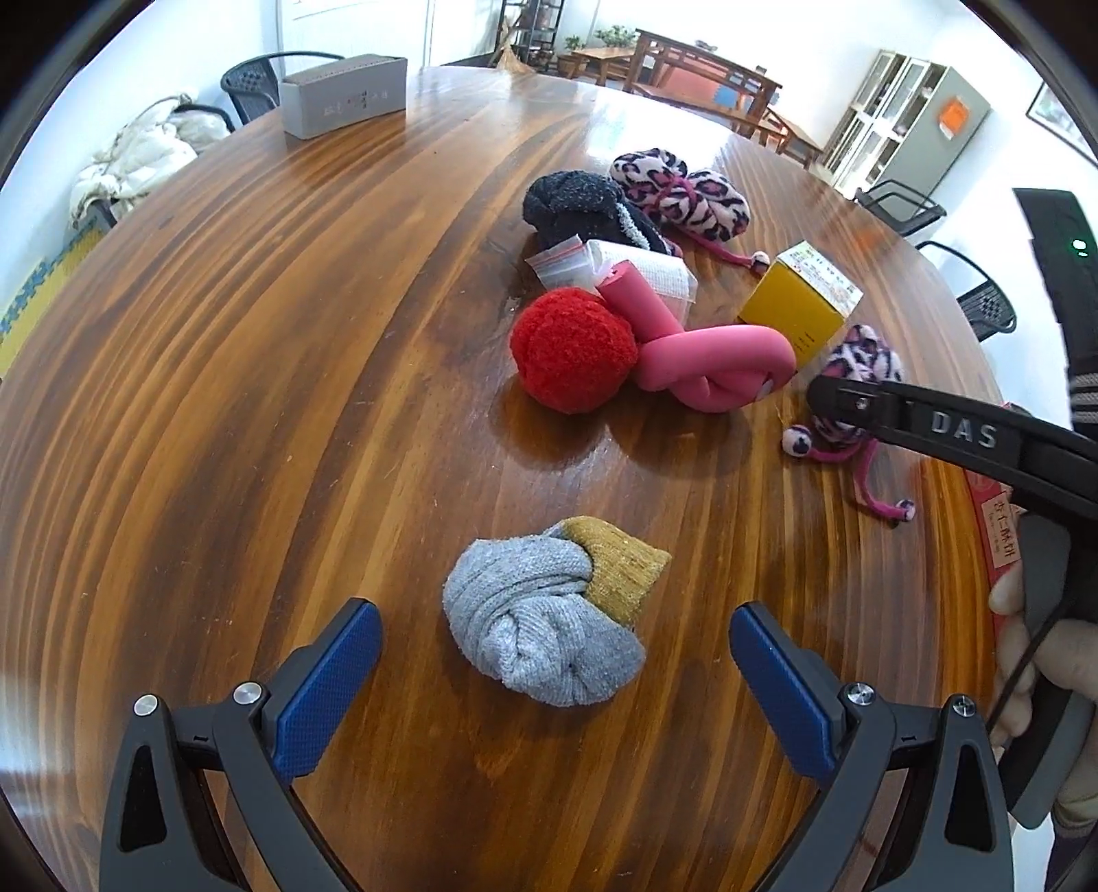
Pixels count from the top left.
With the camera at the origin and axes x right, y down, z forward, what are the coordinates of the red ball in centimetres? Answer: (0.5, -3.8, 12.0)
